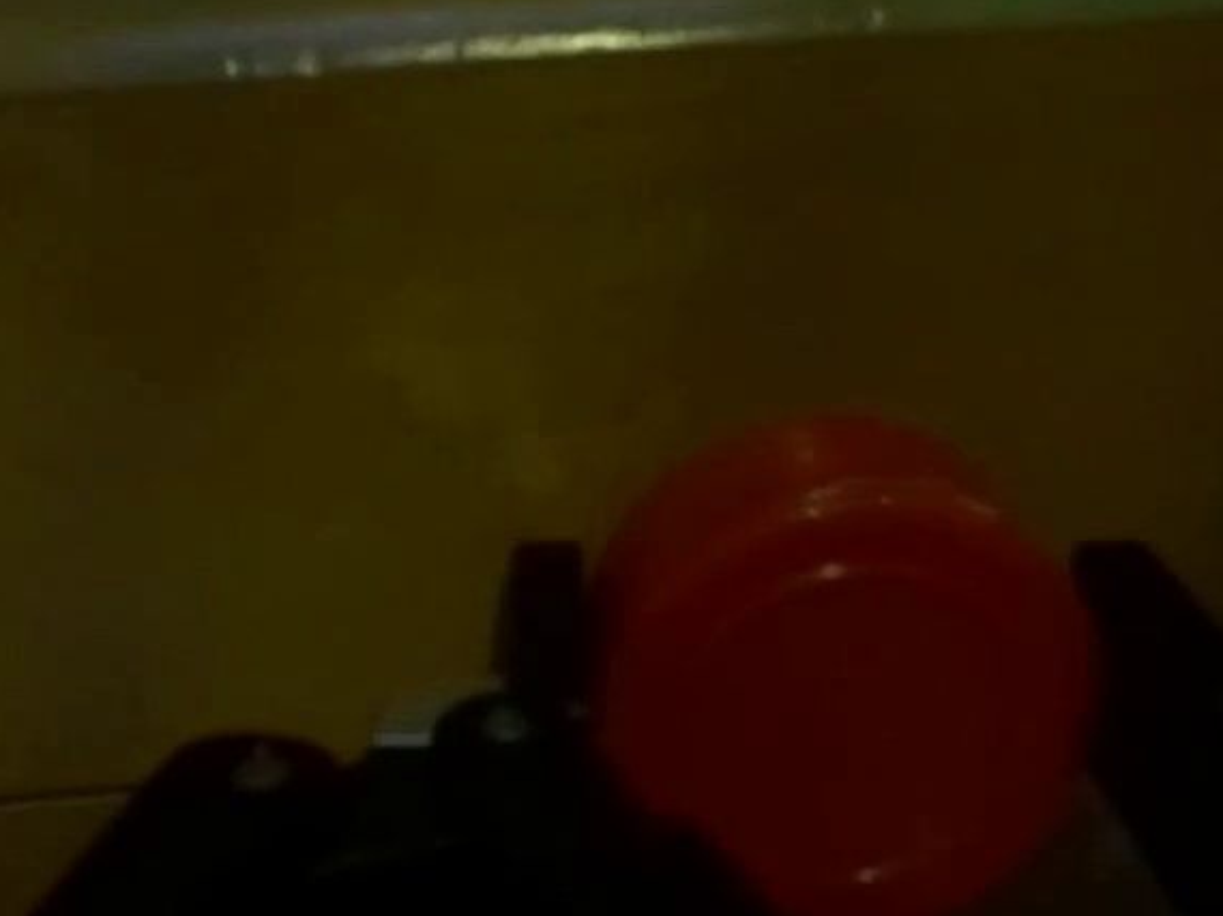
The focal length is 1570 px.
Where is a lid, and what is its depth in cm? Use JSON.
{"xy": [850, 721], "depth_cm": 15.4}
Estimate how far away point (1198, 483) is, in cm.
17.4
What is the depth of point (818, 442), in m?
0.156
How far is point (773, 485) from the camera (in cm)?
15.1
